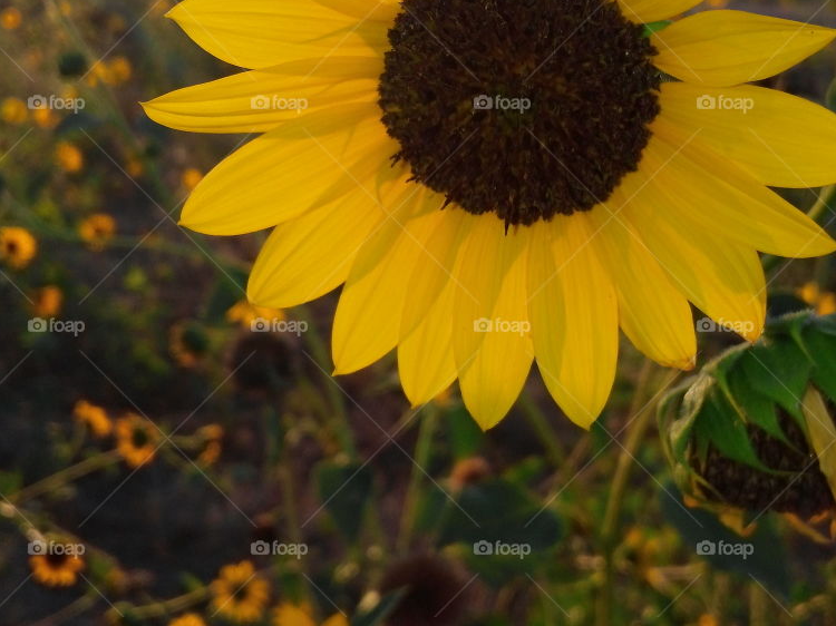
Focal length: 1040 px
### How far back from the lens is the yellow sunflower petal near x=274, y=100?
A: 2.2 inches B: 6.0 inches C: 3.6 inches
B

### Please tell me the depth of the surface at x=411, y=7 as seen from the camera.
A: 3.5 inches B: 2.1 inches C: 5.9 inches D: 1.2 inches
C

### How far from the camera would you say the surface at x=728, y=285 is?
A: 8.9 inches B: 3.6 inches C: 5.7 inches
C

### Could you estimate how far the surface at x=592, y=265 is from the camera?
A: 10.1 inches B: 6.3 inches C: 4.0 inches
B

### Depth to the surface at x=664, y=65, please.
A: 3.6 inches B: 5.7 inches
B

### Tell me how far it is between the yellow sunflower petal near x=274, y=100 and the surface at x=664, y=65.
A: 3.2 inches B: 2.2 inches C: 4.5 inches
B

